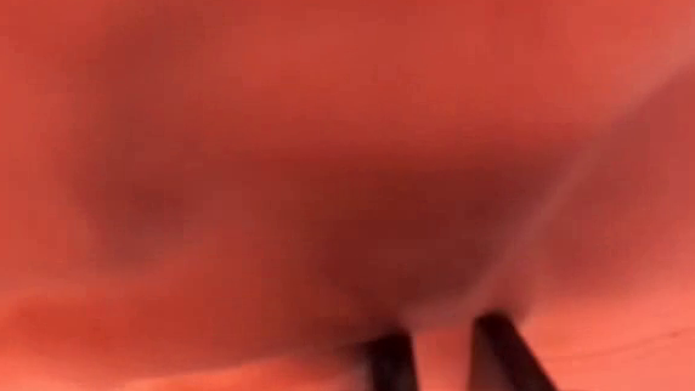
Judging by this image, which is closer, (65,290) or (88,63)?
(88,63)

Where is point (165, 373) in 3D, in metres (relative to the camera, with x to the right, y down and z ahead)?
(-0.032, 0.031, 0.152)

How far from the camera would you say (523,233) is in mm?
151

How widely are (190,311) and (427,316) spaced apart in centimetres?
4.2

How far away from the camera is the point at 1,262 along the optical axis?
135mm

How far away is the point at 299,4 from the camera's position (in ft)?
0.39

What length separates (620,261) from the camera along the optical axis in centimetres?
16.2

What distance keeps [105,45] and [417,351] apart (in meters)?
0.08

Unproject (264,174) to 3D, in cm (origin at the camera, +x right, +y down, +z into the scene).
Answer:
(-1.3, -0.3, 13.3)

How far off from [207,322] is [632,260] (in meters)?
0.08

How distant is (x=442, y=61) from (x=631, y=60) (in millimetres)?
28

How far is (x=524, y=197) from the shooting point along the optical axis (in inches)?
5.68

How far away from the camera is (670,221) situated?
159 mm

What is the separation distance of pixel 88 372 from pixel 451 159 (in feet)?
0.23

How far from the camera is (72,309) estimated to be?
14.2cm

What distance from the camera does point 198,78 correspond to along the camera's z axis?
0.404ft

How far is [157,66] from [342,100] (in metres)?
0.03

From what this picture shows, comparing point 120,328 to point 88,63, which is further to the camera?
point 120,328

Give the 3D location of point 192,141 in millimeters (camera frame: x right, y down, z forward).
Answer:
(-23, -8, 129)

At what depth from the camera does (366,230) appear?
14.1cm
